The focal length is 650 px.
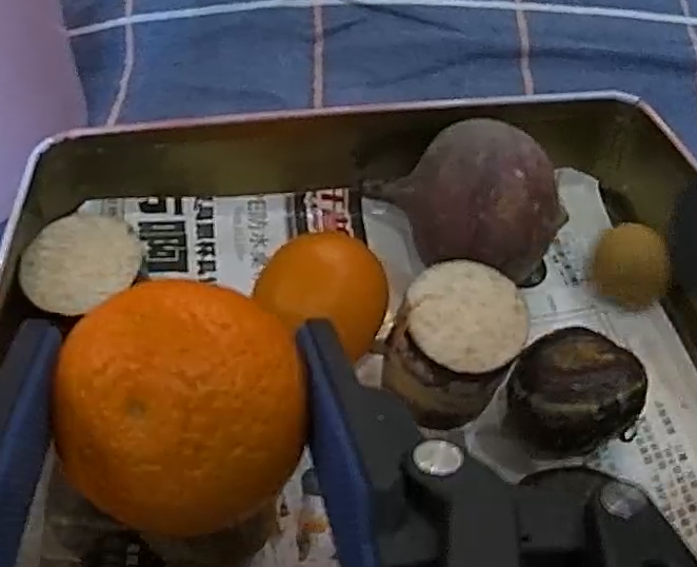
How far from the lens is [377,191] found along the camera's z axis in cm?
21.1

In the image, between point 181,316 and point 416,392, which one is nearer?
point 181,316

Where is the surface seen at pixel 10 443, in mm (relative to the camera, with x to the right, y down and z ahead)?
(-46, 24, 80)

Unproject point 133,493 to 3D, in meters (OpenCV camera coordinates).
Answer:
(-0.032, 0.035, 0.095)

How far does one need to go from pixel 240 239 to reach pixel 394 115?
0.062 m

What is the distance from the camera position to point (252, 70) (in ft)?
0.861

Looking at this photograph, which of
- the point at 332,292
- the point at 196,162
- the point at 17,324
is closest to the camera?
the point at 17,324

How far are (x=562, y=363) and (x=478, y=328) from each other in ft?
0.081

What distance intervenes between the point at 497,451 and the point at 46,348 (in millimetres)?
114

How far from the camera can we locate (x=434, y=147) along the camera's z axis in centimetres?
18.1

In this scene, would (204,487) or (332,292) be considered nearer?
(204,487)

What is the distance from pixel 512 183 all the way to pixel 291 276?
0.064 m

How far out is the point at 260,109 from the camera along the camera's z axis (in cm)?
25.8

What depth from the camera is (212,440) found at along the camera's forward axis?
95mm

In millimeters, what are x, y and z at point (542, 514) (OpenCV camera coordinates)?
(28, 32, 83)

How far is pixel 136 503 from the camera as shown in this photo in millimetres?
96

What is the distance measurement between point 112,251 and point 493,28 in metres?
0.187

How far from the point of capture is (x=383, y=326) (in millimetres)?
189

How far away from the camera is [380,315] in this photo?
169mm

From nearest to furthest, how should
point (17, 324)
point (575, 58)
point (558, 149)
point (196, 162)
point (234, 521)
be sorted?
point (234, 521)
point (17, 324)
point (196, 162)
point (558, 149)
point (575, 58)

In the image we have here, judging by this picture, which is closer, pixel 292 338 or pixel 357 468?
pixel 357 468

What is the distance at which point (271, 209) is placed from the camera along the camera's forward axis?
20.6 cm
